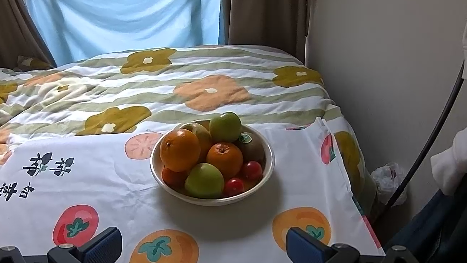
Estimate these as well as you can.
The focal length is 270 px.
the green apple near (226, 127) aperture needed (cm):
5.4
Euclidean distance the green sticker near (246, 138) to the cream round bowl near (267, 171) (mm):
75
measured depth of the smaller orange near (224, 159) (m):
0.407
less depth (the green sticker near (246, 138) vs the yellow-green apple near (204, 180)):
yellow-green apple
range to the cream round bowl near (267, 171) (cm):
40.3
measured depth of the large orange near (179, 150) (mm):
376
